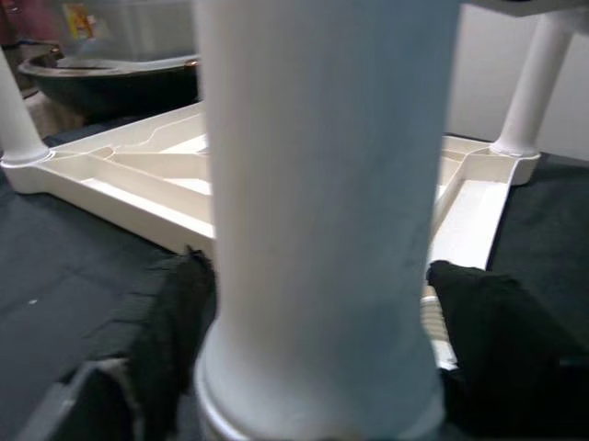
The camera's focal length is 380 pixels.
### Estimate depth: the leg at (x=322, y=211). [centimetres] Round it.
6

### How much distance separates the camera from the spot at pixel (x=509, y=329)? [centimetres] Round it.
7

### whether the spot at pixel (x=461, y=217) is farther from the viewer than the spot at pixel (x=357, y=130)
Yep.

